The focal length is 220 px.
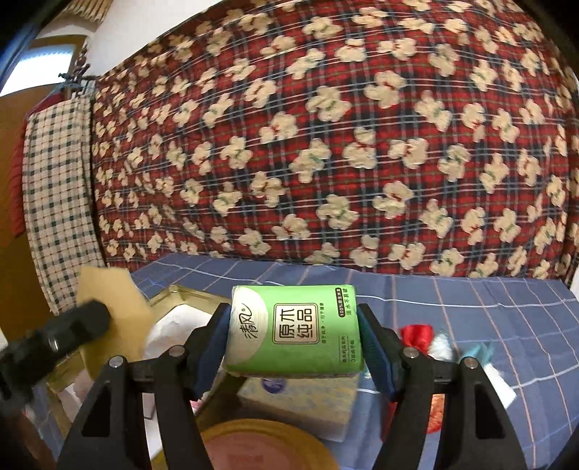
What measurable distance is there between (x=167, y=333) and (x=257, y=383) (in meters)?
0.19

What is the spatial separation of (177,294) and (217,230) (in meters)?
0.23

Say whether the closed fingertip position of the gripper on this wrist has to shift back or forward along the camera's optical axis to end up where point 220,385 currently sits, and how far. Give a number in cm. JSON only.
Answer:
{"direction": "forward", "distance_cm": 3.0}

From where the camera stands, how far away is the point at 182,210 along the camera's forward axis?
0.53 m

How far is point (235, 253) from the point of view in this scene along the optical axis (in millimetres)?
538

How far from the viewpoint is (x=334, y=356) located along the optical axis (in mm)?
91

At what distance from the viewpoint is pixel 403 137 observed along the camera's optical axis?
316mm

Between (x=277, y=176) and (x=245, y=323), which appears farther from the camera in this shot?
(x=277, y=176)

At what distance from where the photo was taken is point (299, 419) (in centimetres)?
13.2

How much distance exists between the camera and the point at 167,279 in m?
0.46

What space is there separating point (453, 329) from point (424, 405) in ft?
0.95

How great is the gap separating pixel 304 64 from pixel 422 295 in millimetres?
478

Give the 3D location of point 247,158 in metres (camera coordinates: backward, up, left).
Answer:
(-0.409, 0.180, 0.088)

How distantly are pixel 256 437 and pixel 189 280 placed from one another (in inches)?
15.74

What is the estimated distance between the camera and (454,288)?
1.112 feet

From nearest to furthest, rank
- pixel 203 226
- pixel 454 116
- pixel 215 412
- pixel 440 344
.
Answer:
pixel 215 412, pixel 440 344, pixel 454 116, pixel 203 226

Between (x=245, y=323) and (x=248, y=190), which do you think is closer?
(x=245, y=323)

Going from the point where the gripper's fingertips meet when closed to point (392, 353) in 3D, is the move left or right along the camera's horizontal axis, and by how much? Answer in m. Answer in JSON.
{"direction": "right", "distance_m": 0.038}

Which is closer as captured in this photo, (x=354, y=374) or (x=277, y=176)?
(x=354, y=374)

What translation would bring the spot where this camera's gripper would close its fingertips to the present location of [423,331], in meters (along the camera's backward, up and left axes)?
(-0.045, -0.042, -0.124)

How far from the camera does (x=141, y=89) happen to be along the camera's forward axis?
448 millimetres

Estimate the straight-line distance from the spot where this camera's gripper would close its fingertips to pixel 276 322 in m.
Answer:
0.03

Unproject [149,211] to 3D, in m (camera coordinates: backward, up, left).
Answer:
(-0.624, 0.124, 0.474)

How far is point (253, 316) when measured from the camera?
0.343 feet

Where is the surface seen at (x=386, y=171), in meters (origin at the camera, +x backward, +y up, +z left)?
(-0.351, 0.137, -0.166)

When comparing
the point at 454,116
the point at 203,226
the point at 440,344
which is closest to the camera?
the point at 440,344

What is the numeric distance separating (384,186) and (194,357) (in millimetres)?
387
